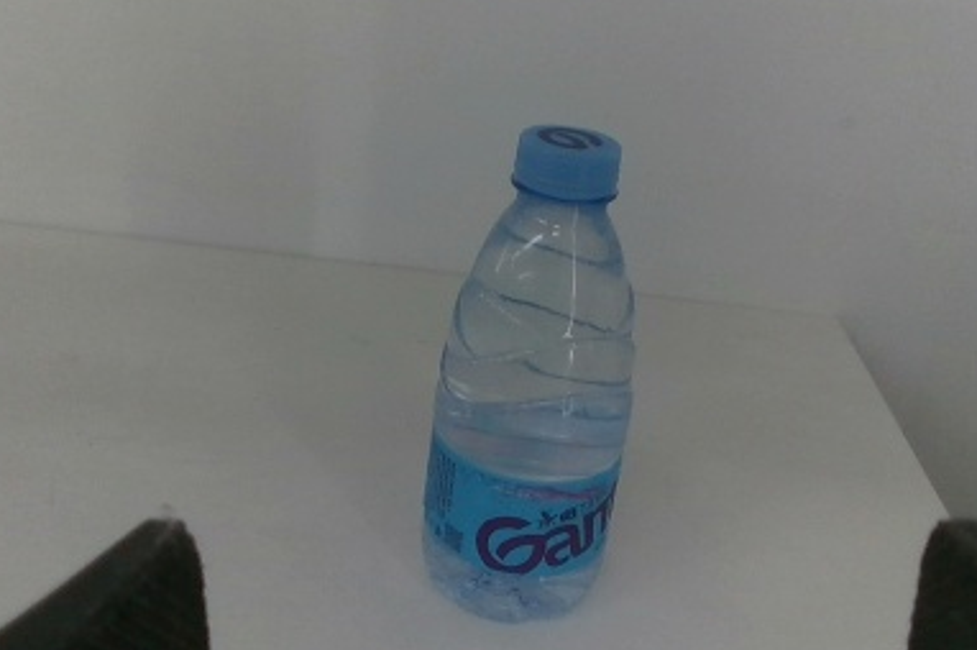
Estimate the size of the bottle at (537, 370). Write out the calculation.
Physical size ≈ 16.3 cm
Edge pixels: (500, 617), (575, 129)
Size in pixels = √((575 - 500)² + (617 - 129)²) = 494 px
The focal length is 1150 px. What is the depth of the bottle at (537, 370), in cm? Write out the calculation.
Distance from the camera = focal length · physical size / size in pixels = 1150 · 16.3 / 494 = 37.9 cm
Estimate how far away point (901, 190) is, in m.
0.624
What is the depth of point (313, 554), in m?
0.416
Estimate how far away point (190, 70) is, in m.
0.602
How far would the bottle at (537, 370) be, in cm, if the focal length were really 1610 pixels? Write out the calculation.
Distance from the camera = focal length · physical size / size in pixels = 1610 · 16.3 / 494 = 53.1 cm
